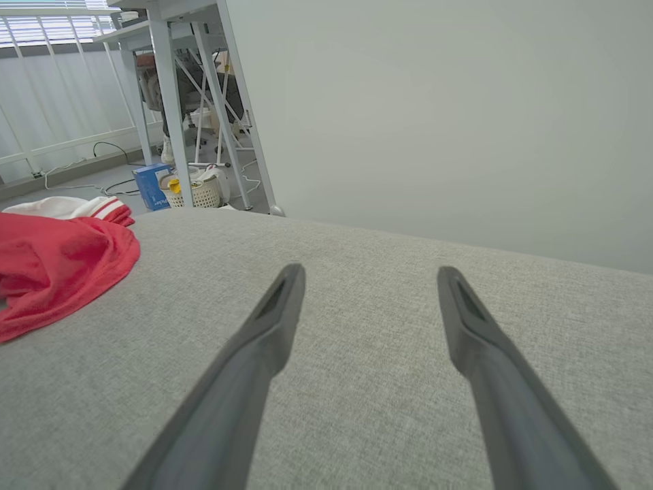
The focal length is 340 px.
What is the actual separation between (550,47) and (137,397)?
0.46 m

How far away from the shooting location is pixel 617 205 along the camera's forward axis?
1.116 ft

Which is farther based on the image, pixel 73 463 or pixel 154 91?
pixel 154 91

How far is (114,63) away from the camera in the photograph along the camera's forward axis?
94.84 inches

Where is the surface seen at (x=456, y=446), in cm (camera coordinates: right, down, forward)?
(5.1, 8.0, 12.7)

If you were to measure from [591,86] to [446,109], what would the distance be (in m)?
0.16

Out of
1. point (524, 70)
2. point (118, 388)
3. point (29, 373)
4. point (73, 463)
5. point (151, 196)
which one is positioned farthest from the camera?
point (151, 196)

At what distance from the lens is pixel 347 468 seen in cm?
12.9

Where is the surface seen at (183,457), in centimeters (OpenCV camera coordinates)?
(-2.4, 3.5, 5.7)

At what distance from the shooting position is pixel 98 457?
0.15 meters

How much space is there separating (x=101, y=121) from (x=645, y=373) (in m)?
3.04

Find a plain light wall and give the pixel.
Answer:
(503, 122)

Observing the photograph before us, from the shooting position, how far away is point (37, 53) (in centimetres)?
211.8

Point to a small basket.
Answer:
(196, 194)

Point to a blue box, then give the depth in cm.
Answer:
(152, 185), 150.1 cm

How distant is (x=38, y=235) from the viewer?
0.915 feet

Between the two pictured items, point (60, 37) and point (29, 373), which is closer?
point (29, 373)

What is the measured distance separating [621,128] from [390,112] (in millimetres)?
273

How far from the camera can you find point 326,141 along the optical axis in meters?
0.57

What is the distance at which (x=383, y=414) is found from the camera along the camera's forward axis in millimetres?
145
